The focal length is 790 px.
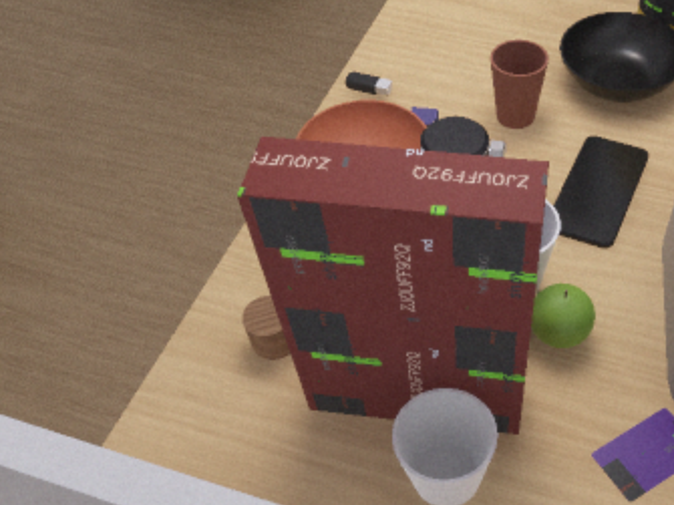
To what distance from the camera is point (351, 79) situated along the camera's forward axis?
0.997m

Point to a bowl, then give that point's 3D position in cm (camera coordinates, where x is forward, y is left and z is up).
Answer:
(622, 55), at (98.4, -36.0, 24.9)

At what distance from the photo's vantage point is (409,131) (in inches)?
36.09

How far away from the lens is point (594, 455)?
0.653 meters

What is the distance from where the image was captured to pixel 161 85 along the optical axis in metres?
2.471

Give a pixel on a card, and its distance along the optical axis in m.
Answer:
(648, 453), 0.647 m

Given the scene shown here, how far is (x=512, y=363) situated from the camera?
23.27 inches

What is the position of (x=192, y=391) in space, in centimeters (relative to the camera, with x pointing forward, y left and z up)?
(75.5, 13.2, -13.0)

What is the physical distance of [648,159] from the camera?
34.32 inches

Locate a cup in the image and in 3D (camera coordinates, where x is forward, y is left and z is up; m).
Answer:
(445,445), at (0.676, -0.094, -0.168)

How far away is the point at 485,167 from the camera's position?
1.652 ft

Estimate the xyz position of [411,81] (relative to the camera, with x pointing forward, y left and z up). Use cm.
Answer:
(100.7, -9.5, 21.1)

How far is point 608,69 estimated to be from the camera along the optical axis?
97.3 centimetres
